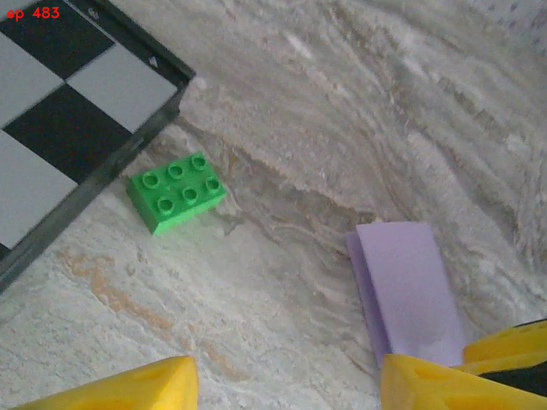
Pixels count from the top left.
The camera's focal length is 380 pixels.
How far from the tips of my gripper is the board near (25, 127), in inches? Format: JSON {"value_in": 6.5}
